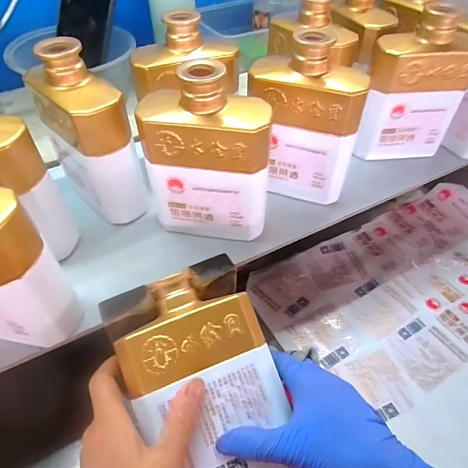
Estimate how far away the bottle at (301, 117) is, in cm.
37.3
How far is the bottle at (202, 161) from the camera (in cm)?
33.4
